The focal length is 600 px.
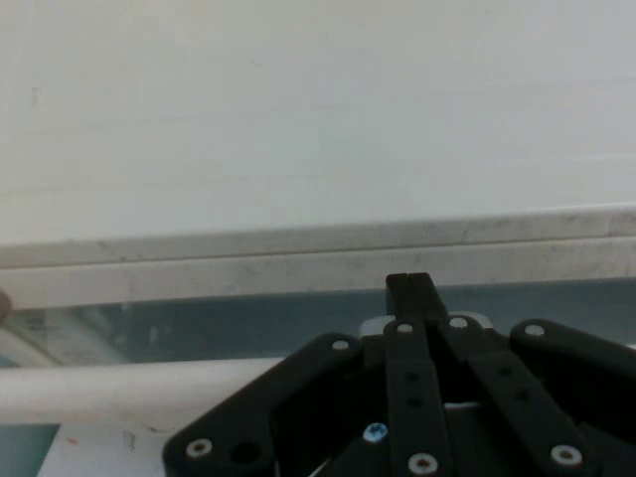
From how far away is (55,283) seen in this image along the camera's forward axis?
213 millimetres

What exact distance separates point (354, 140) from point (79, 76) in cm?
11.8

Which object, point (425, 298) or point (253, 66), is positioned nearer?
point (425, 298)

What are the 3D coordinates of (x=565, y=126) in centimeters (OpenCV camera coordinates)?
(8.1, -3.6, 19.8)

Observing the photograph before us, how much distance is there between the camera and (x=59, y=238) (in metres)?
0.200

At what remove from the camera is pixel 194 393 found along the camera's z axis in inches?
7.83

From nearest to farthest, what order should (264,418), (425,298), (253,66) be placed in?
1. (264,418)
2. (425,298)
3. (253,66)

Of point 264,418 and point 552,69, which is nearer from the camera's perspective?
point 264,418

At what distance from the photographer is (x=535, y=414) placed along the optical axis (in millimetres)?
104

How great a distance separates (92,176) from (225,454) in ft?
0.462

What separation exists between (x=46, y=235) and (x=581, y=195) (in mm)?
172

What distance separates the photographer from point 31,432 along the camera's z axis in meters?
0.489

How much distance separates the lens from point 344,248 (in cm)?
19.5

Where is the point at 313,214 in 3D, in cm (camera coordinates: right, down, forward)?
(-0.2, -0.8, 19.2)

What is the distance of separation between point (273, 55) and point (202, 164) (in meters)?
0.057

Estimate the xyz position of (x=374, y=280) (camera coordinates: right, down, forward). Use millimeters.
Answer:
(19, 15, 204)

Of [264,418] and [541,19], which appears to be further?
[541,19]

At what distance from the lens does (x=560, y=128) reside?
0.198m

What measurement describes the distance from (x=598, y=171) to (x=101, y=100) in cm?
17.9

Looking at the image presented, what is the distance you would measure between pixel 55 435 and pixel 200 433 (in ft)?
1.486

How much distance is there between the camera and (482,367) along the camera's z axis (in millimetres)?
121

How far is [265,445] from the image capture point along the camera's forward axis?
10.5 centimetres

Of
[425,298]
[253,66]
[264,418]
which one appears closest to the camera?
[264,418]
